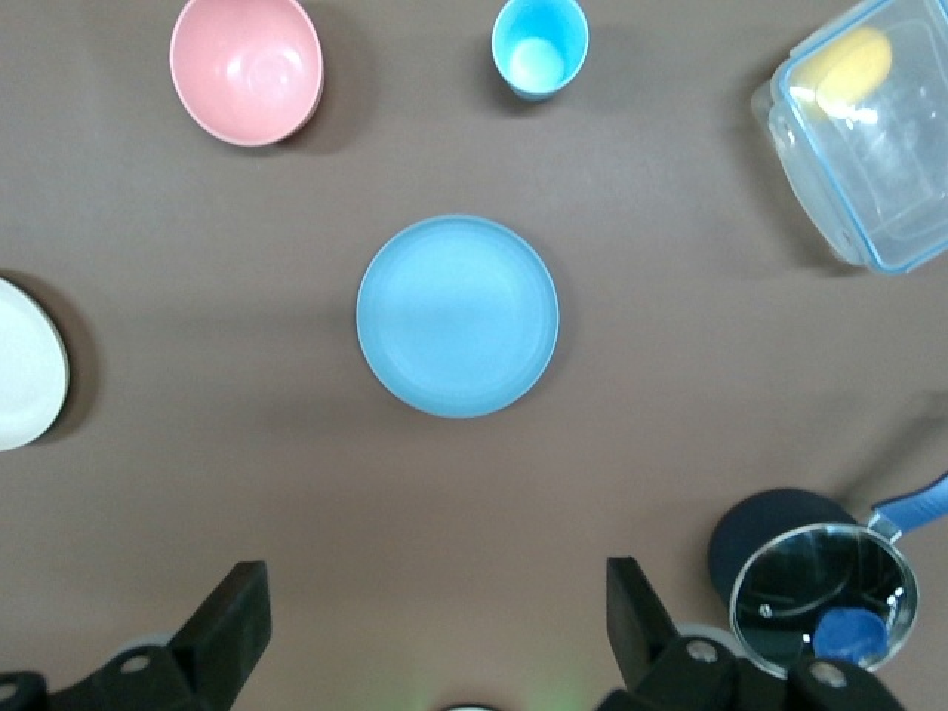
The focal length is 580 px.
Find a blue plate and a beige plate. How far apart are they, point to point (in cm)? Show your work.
Blue plate: at (458, 316), depth ≈ 58.2 cm
Beige plate: at (22, 363), depth ≈ 60.4 cm
Offset in the image plane ≈ 46.7 cm
Depth offset = 60.4 - 58.2 = 2.2 cm
Distance = √(offset in the image plane² + depth offset²) = √(46.7² + 2.2²) = 46.8 cm
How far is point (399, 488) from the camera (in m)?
0.631
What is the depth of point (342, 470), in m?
0.631
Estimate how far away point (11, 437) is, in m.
0.618
